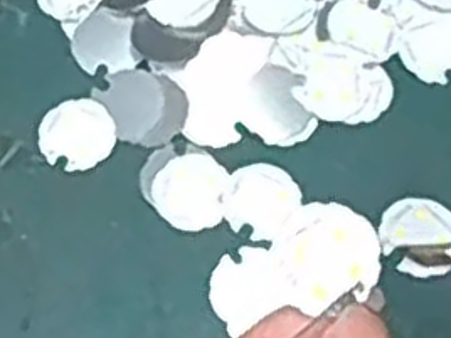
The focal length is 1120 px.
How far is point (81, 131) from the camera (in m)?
0.358
